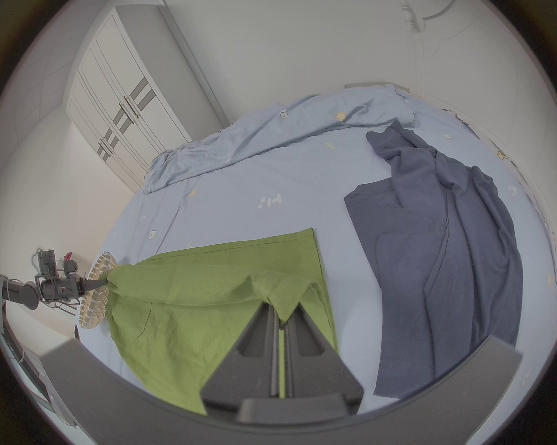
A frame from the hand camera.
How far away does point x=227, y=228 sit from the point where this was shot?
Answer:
11 in from the camera.
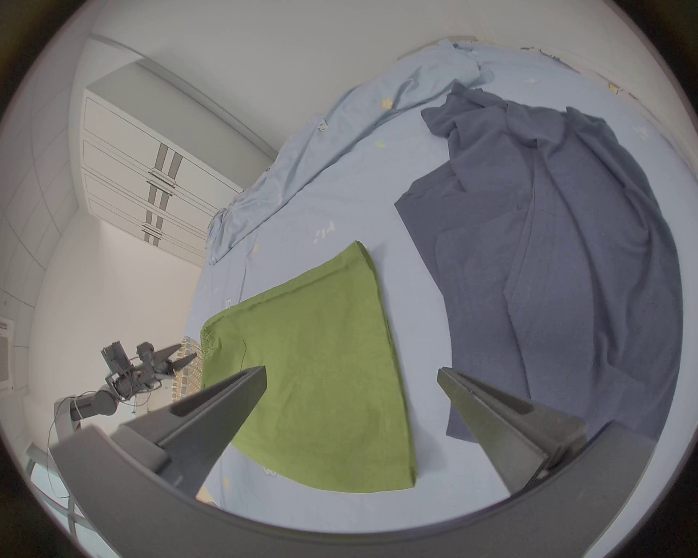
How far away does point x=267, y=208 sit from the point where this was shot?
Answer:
22 in from the camera.
